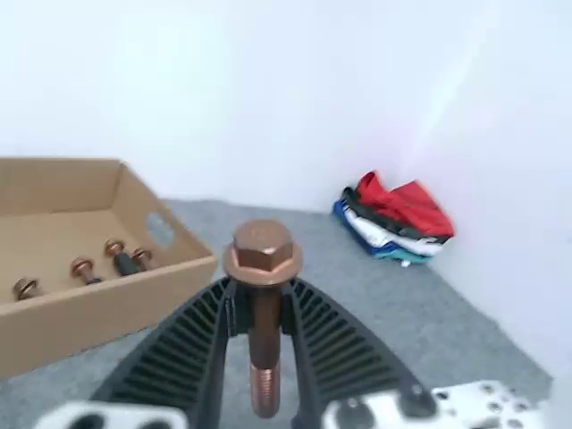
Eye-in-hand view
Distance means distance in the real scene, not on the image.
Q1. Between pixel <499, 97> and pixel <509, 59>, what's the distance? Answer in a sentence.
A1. It's about 0.066 m.

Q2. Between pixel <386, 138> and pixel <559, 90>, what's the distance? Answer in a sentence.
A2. It's about 0.281 m.

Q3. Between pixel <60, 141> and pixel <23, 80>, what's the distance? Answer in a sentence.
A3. It's about 0.075 m.

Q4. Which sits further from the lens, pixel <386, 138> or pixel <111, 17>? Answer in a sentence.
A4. I think pixel <386, 138>.

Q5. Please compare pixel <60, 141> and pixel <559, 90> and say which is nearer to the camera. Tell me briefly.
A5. pixel <60, 141>

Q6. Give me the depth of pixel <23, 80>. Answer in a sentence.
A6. I'd estimate 0.410 m.

